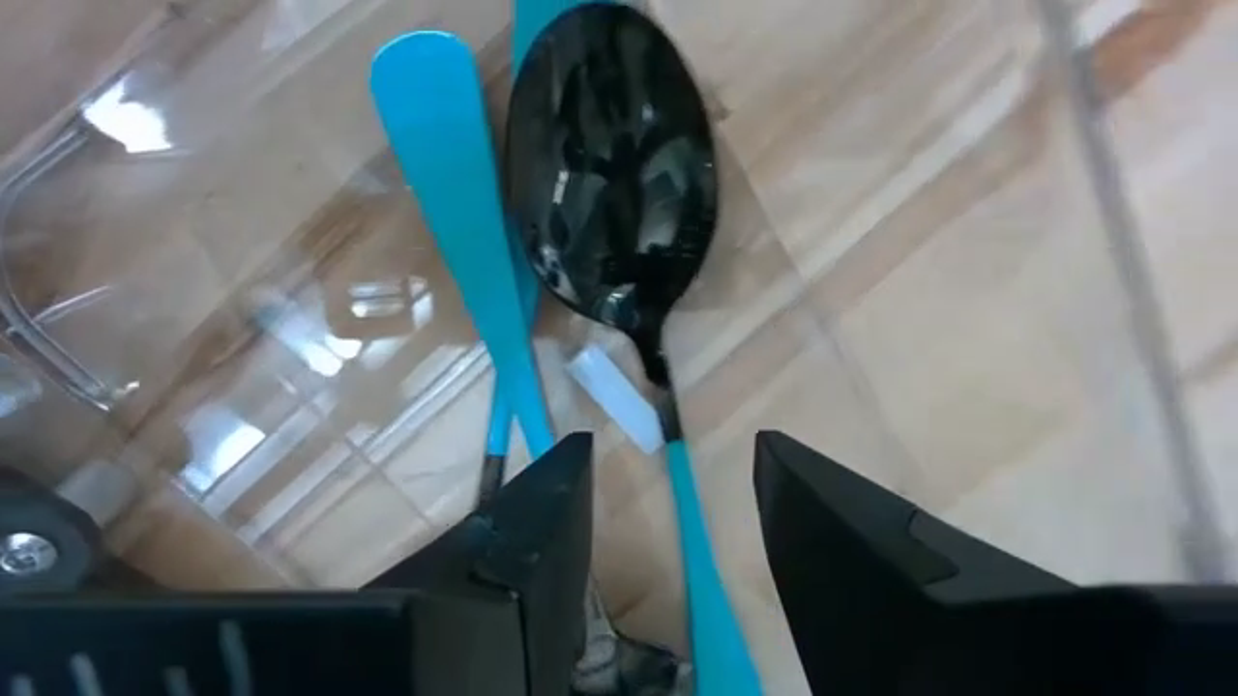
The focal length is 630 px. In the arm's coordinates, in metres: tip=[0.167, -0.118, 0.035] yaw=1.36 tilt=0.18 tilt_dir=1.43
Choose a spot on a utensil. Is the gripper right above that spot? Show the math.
Utensil: pixel (612, 176)
Where the gripper would land: (630, 366)
Error right in the picture ~ -0.007 m
Error up in the picture ~ 0.047 m
Picture right, in the arm's axes = (cos(yaw), sin(yaw)) = (cos(1.36), sin(1.36)) = (0.209, 0.978)
Picture up, in the arm's axes = (-sin(yaw), cos(yaw)) = (-0.978, 0.209)
Move = error right * picture right + error up * picture up = -0.007 * (0.209, 0.978) + 0.047 * (-0.978, 0.209) = (-0.047, 0.003) m
New position = tip + move = (0.167, -0.118) + (-0.047, 0.003) = (0.120, -0.115) m
Distance to move = sqrt((-0.047)**2 + 0.003**2) = 0.047 m
Lined up (within 0.02 m)? 0.047 >= 0.02, so no
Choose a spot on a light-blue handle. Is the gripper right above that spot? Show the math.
Light-blue handle: pixel (724, 666)
Where the gripper would land: (630, 366)
Error right in the picture ~ 0.031 m
Error up in the picture ~ -0.101 m
Picture right, in the arm's axes = (cos(yaw), sin(yaw)) = (cos(1.36), sin(1.36)) = (0.209, 0.978)
Picture up, in the arm's axes = (-sin(yaw), cos(yaw)) = (-0.978, 0.209)
Move = error right * picture right + error up * picture up = 0.031 * (0.209, 0.978) + (-0.101) * (-0.978, 0.209) = (0.105, 0.009) m
New position = tip + move = (0.167, -0.118) + (0.105, 0.009) = (0.272, -0.109) m
Distance to move = sqrt(0.105**2 + 0.009**2) = 0.105 m
Lined up (within 0.02 m)? 0.105 >= 0.02, so no
